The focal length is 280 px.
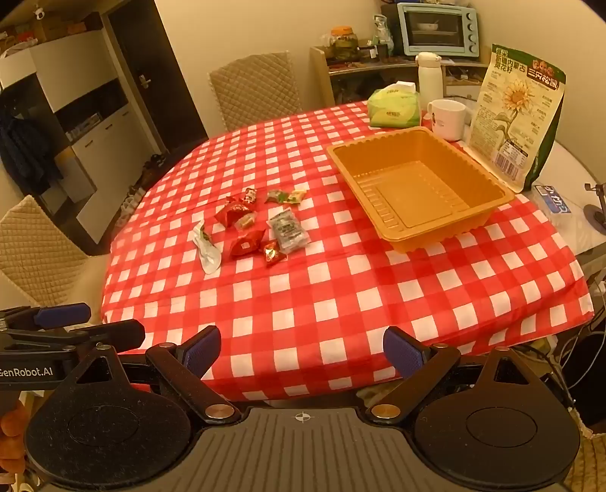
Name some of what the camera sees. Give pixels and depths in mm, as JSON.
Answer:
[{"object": "empty orange tray", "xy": [417, 189], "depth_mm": 461}, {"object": "sunflower-seed bag", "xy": [519, 117], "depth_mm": 350}]

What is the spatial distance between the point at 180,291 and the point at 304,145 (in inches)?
18.33

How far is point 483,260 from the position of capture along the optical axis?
1.111 ft

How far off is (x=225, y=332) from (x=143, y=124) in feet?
11.090

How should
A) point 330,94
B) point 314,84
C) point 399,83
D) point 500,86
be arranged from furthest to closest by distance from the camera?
point 314,84, point 330,94, point 399,83, point 500,86

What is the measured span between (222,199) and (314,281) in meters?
0.311

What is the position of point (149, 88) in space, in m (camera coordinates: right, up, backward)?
(-1.795, 2.029, -2.503)

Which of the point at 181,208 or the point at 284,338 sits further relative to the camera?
the point at 181,208

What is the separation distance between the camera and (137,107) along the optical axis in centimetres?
250.7

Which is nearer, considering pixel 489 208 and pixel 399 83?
pixel 489 208

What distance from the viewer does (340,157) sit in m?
0.502

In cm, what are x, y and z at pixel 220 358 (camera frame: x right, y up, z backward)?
(-10.4, -12.2, -33.1)

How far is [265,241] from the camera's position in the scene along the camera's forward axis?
0.461 m

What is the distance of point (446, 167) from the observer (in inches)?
17.51

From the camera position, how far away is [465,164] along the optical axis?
0.392 meters

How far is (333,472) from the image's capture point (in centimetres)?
3.9

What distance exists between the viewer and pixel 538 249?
12.57 inches

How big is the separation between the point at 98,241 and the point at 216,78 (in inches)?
66.52
